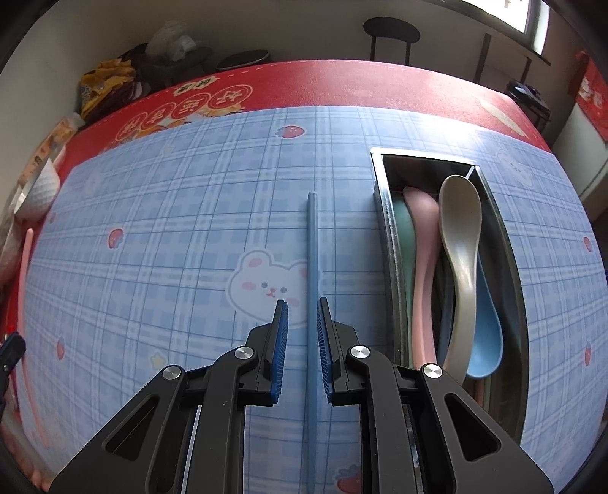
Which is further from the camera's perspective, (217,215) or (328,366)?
(217,215)

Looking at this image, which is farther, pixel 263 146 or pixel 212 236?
pixel 263 146

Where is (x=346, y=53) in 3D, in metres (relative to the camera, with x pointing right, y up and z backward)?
(0.211, 0.904, -0.762)

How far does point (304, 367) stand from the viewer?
13.3cm

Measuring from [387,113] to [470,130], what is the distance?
4.82 inches

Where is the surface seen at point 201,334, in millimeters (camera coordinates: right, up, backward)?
(-69, -57, -147)

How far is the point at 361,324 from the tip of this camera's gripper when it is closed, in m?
0.041

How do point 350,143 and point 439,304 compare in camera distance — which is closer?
point 439,304

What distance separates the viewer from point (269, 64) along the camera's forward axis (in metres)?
0.344

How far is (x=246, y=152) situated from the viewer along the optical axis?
22.1 centimetres

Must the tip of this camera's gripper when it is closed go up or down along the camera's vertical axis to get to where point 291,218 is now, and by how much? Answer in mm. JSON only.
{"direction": "up", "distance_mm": 63}

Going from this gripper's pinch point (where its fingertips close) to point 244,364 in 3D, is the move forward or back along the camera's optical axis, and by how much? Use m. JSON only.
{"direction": "back", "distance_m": 0.057}

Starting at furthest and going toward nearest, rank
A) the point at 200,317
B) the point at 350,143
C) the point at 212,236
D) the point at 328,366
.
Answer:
the point at 350,143
the point at 212,236
the point at 200,317
the point at 328,366

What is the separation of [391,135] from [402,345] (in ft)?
0.697

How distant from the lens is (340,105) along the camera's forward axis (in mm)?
248

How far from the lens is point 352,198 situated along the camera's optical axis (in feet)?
0.602

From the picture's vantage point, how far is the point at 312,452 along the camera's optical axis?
107 millimetres

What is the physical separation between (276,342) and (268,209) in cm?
12.2

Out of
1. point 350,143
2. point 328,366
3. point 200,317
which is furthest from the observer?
point 350,143

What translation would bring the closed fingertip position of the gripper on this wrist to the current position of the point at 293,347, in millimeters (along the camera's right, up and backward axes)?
(-5, -23, -10)

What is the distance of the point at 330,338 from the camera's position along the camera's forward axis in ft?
0.277

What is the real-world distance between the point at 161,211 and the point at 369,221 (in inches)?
7.53

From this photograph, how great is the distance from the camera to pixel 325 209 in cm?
18.1

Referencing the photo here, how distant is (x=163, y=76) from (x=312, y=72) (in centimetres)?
75.7

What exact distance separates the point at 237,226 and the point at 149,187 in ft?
0.449

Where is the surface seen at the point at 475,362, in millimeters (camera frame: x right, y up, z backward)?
(104, -65, -99)

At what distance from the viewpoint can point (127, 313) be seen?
0.518 ft
